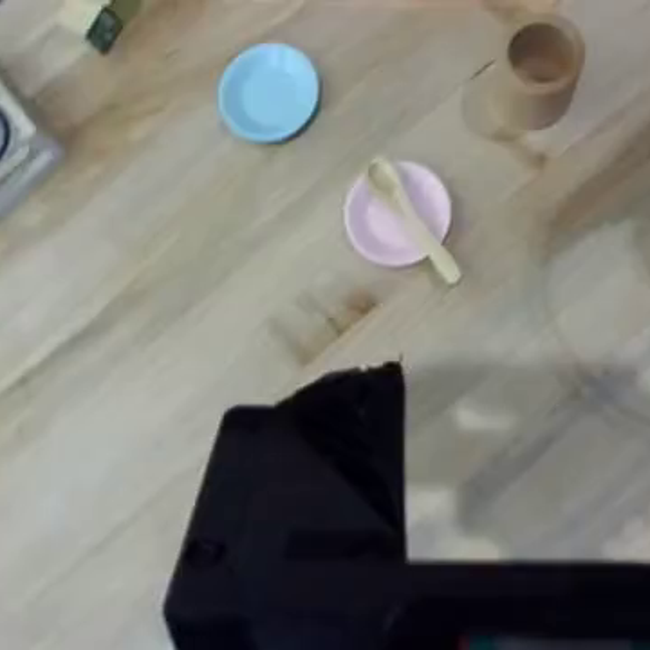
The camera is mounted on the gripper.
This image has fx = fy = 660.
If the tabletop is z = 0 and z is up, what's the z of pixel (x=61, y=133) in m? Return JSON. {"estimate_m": 0.00}
